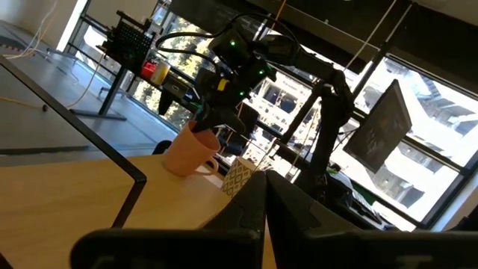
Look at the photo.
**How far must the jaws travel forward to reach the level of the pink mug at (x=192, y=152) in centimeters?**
37.0 cm.

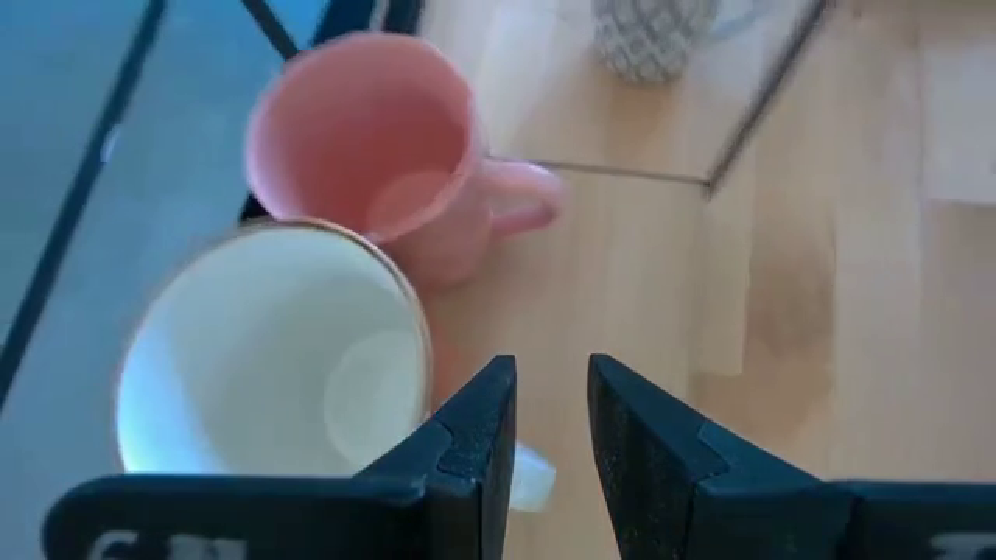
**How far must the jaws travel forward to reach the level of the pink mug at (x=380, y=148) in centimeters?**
13.7 cm.

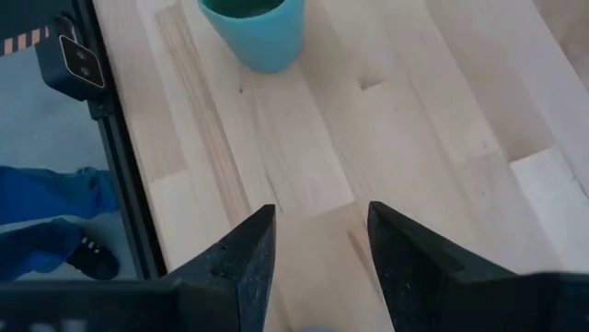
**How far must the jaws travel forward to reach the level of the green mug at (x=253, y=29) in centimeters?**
14.6 cm.

